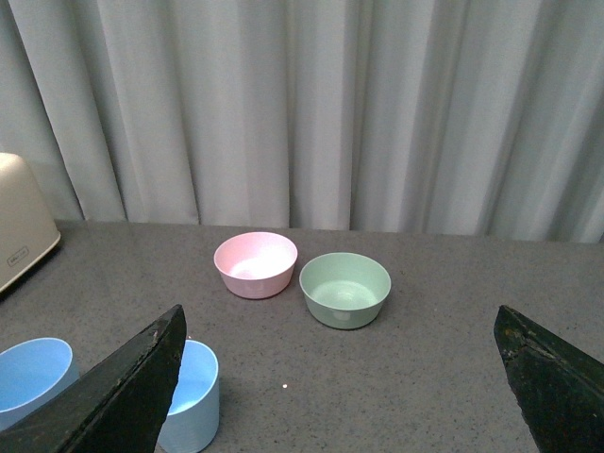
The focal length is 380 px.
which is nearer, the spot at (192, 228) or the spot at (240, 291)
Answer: the spot at (240, 291)
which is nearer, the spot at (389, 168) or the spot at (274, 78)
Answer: the spot at (274, 78)
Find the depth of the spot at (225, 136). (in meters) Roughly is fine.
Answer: 0.62m
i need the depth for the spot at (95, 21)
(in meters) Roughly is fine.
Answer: 0.54m
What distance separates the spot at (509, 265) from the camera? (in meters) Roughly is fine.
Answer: 0.60m
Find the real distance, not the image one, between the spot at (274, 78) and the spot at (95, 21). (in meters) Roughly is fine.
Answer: 0.27m
